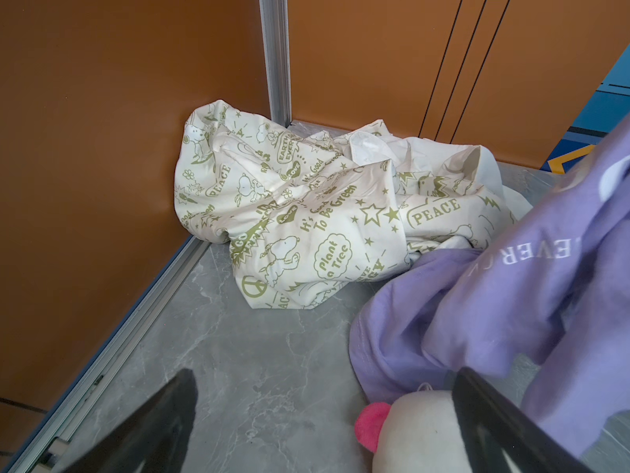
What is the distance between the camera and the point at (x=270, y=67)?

57.5 cm

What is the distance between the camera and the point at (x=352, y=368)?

29.5 cm

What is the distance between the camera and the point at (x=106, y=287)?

32.9 cm

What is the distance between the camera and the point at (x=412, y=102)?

56.7 cm

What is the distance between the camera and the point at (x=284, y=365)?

29.7 cm

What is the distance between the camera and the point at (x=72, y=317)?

29.9 cm

